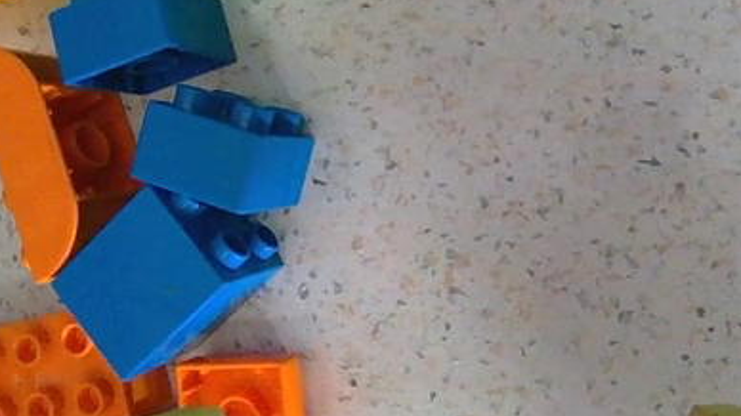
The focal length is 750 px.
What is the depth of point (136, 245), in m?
0.179
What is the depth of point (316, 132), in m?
0.201
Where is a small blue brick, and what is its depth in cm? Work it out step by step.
Pixel: (144, 35)
Endpoints: (60, 56), (219, 3)
Apparent size = sqrt((219 - 60)^2 + (56 - 3)^2) = 168 px
True size ≈ 4.2 cm
Distance = focal length * true size / apparent size = 750 * 4.2 / 168 = 18.8 cm
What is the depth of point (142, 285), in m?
0.179
